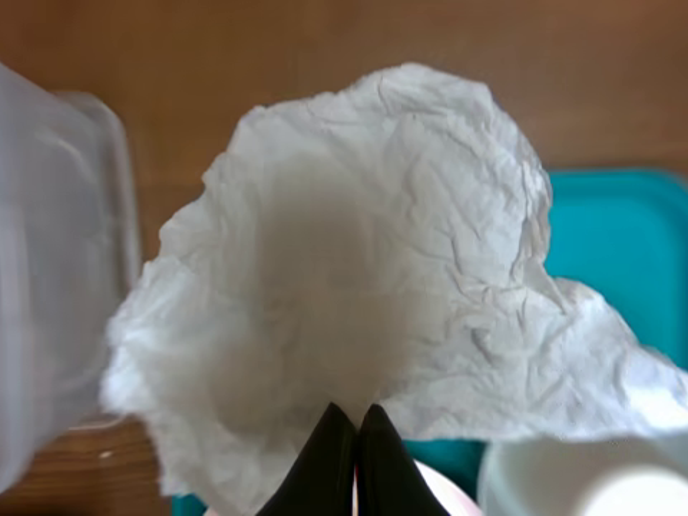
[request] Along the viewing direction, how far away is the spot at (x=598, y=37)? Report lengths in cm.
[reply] 25.5 cm.
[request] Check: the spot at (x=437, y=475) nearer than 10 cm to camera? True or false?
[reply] False.
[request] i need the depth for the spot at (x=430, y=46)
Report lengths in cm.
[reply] 26.1 cm.
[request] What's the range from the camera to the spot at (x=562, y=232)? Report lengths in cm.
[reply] 25.4 cm.
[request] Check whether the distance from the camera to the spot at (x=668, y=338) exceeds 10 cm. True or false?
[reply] True.
